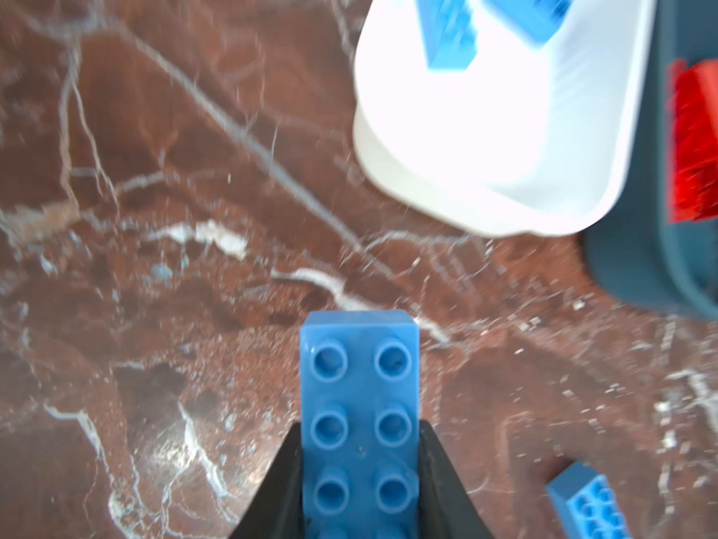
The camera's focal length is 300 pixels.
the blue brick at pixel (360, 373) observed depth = 3.1 inches
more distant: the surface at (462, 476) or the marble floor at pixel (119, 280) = the surface at (462, 476)
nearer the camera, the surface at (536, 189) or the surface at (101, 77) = the surface at (101, 77)
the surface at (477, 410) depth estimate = 8.2 inches
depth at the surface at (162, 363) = 6.7 inches
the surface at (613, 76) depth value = 7.6 inches
